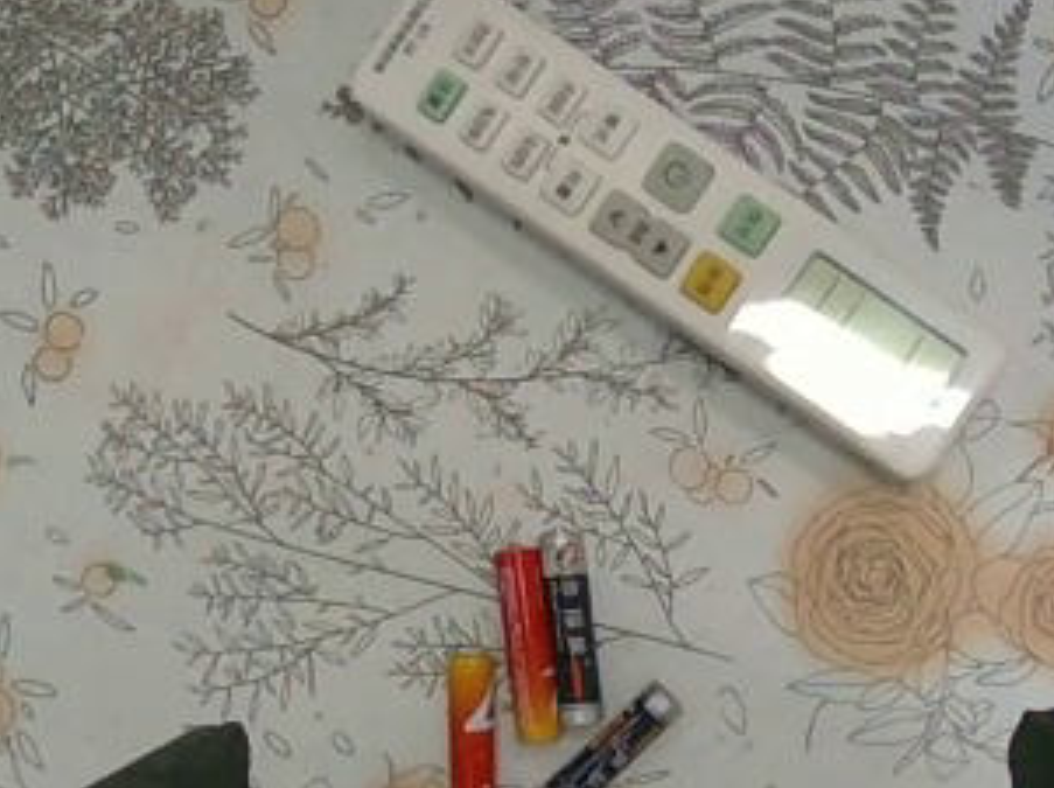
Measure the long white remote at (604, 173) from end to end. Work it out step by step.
True size ≈ 14.6 cm
Edges: (389, 27), (962, 417)
Size in the image = √((962 − 389)² + (417 − 27)²) = 693 px
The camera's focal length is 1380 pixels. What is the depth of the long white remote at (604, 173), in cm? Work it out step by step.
Depth = focal length × true size ÷ size in the image = 1380 × 14.6 ÷ 693 = 29.1 cm
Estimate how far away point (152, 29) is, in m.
0.316
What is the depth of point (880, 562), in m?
0.302
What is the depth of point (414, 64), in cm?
29.0
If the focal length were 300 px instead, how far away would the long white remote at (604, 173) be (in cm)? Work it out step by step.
Depth = focal length × true size ÷ size in the image = 300 × 14.6 ÷ 693 = 6.3 cm
